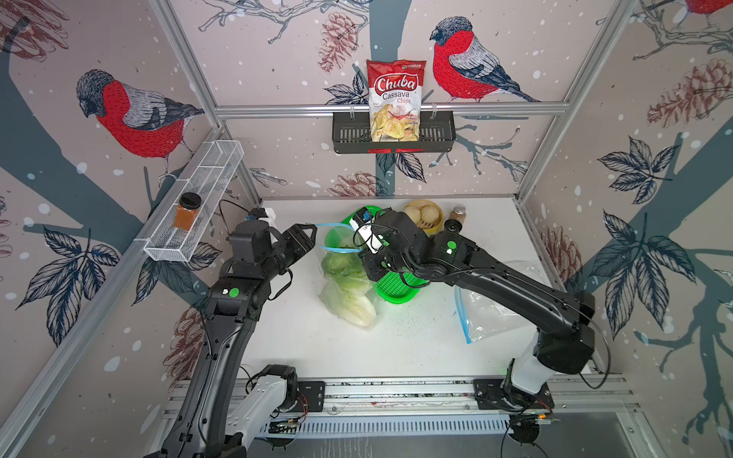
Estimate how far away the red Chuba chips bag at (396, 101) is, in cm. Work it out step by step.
True size ≈ 24.6 cm
Edge pixels: (396, 60), (396, 142)
Size in the image = 142 − 60 = 82 px
Focal length ≈ 280 px
Distance from the camera = focal length × true size ÷ size in the image = 280 × 24.6 ÷ 82 = 84.0 cm
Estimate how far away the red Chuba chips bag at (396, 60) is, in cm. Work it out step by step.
True size ≈ 18.6 cm
Edge pixels: (366, 59), (426, 62)
Size in the image = √((426 − 366)² + (62 − 59)²) = 60 px
Distance from the camera = focal length × true size ÷ size in the image = 280 × 18.6 ÷ 60 = 86.8 cm
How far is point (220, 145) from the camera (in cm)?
93.6
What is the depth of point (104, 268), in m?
0.59
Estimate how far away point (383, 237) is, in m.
0.48
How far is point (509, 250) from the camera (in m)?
1.05
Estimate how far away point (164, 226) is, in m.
0.69
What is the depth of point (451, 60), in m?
0.87
